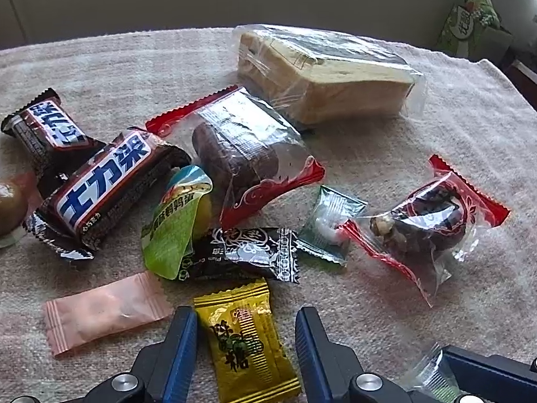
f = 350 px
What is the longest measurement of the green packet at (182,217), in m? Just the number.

0.044

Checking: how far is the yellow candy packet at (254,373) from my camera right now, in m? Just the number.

0.112

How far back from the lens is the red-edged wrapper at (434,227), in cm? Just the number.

13.9

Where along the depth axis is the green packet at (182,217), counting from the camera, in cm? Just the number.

12.4

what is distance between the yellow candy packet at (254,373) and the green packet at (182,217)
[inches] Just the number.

2.4

